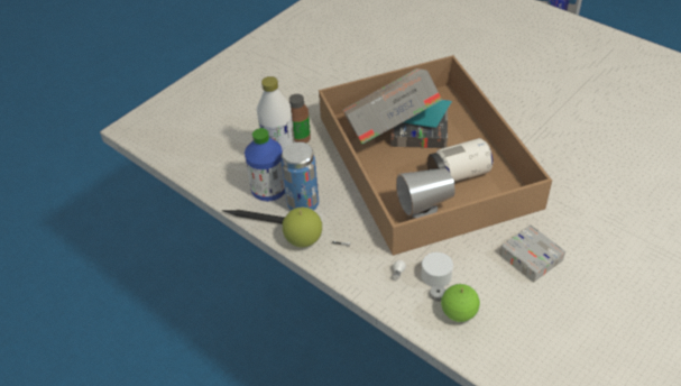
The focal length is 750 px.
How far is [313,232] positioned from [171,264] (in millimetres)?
924

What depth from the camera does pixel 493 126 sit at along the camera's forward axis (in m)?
1.49

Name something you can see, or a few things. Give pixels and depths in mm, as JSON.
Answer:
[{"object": "bottle", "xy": [300, 119], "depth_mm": 1485}, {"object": "cup", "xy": [423, 190], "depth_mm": 1310}, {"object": "marker", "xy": [256, 216], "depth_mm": 1383}, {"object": "jar", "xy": [462, 159], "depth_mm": 1391}]

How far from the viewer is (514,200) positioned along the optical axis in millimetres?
1331

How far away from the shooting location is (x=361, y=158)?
149.2 cm

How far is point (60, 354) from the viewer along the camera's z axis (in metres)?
1.92

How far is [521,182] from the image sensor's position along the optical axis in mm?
1428

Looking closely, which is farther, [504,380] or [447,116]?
[447,116]

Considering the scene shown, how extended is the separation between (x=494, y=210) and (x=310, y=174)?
0.33 m

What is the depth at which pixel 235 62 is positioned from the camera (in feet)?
5.70

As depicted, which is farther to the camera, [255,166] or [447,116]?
[447,116]

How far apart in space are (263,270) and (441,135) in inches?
31.29

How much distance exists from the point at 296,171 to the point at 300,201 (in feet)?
0.25

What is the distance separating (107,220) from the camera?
7.344 ft

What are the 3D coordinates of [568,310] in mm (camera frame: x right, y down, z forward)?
(370, 190, 1228)

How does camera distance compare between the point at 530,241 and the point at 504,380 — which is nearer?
the point at 504,380

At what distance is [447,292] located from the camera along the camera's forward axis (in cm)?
120.3

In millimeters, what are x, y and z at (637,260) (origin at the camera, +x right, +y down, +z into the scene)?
(506, 116, 1292)
